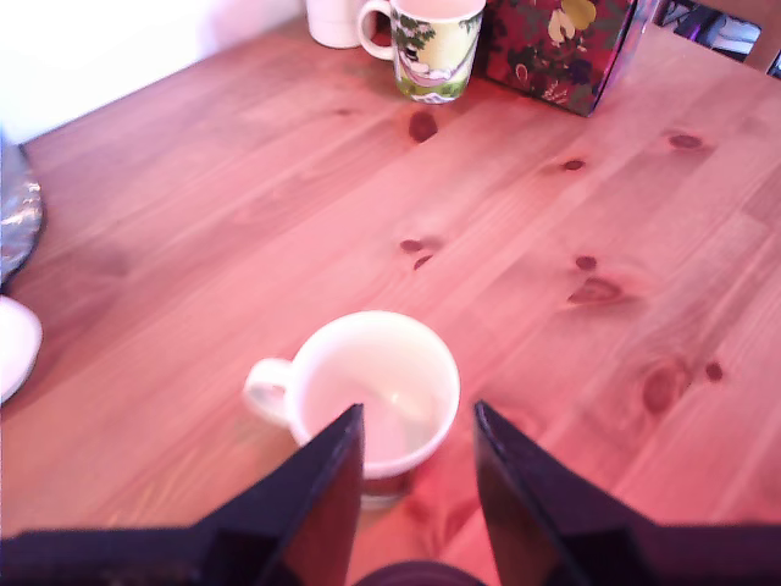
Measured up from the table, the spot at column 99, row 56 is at 4 cm.
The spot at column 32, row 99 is 3 cm above the table.
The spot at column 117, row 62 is 3 cm above the table.
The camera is 31 cm above the table.
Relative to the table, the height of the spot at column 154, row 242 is 0 cm.
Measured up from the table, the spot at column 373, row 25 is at 3 cm.
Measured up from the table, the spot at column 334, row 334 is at 8 cm.
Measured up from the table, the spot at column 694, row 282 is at 0 cm.
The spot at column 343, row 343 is 7 cm above the table.
